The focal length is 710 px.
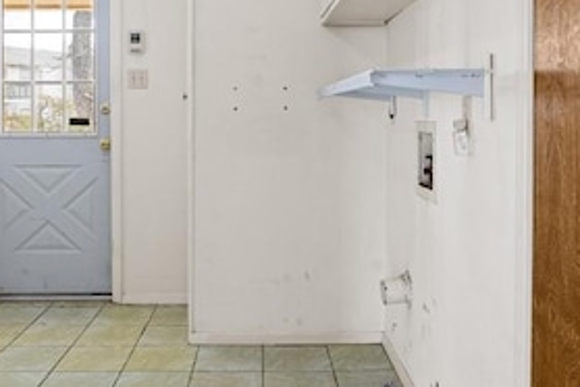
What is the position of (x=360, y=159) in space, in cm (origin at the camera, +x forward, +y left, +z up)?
(335, -33, 17)

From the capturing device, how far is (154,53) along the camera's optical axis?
3.91m

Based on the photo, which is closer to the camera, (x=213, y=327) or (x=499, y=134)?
(x=499, y=134)

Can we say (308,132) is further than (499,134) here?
Yes

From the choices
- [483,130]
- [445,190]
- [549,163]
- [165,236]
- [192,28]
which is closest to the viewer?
[549,163]

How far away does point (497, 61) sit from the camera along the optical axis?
171cm

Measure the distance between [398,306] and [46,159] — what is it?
2247mm

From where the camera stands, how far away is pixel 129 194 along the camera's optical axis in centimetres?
400

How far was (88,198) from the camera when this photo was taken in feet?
13.6

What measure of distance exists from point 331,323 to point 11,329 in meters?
1.60

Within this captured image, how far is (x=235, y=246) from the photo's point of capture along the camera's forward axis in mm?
3379

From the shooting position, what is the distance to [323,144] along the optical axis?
3338 millimetres

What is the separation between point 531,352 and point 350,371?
153 cm

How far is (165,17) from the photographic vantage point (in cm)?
389

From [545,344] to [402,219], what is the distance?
144 cm

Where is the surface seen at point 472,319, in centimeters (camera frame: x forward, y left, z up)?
(201, -50, -34)

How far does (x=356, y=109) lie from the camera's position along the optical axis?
131 inches

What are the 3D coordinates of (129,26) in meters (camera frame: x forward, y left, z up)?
(3.89, 0.90, 0.95)

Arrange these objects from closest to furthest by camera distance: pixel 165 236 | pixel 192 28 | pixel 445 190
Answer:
pixel 445 190, pixel 192 28, pixel 165 236

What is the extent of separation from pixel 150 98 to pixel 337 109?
3.92 feet

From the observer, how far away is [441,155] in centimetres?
227

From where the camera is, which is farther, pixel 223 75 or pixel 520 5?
pixel 223 75

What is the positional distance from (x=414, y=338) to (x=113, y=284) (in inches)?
79.5
